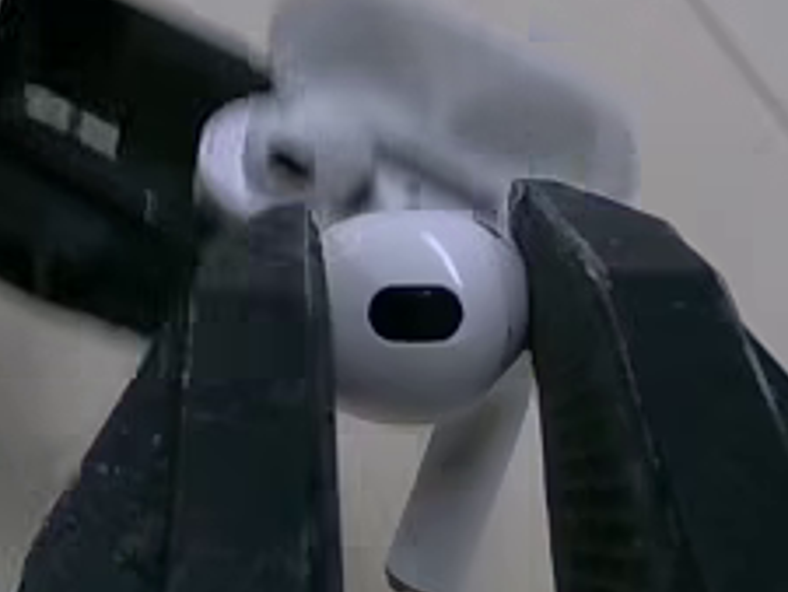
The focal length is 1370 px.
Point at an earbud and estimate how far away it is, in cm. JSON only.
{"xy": [425, 288], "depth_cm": 9.5}
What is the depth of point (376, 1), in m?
0.139
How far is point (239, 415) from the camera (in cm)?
7.1
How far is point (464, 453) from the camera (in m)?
0.119
